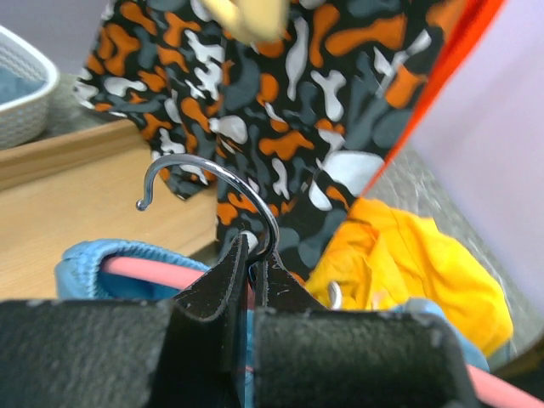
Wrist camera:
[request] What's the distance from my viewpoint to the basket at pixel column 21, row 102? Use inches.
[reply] approx. 15.5 inches
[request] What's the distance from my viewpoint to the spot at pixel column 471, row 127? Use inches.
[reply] approx. 29.7 inches
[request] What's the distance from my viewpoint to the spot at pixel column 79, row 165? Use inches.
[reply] approx. 17.9 inches
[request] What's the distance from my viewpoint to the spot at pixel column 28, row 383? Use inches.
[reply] approx. 1.1 inches
